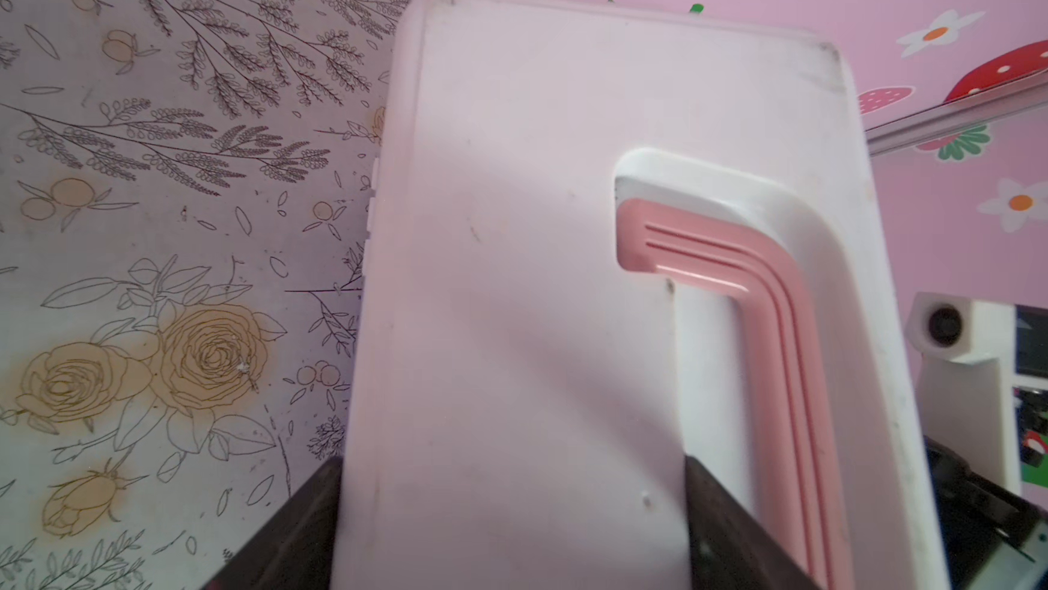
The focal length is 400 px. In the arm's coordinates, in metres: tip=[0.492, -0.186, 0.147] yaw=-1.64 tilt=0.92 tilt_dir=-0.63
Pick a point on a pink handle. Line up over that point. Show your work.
Pink handle: at (715, 255)
Where the gripper would land: (509, 480)
Gap right in the picture ≈ 0.045 m
Gap up in the picture ≈ 0.050 m
Picture right, in the arm's axes = (cos(yaw), sin(yaw)) = (cos(-1.64), sin(-1.64)) = (-0.069, -0.998)
Picture up, in the arm's axes = (-sin(yaw), cos(yaw)) = (0.998, -0.069)
Move = gap right · picture right + gap up · picture up = 0.045 · (-0.069, -0.998) + 0.050 · (0.998, -0.069) = (0.047, -0.048) m
Target = tip + move = (0.492, -0.186) + (0.047, -0.048) = (0.539, -0.234) m
Distance to move = √(0.047² + (-0.048)²) = 0.067 m
Lined up already (within 0.02 m)? 0.067 ≥ 0.02, so no
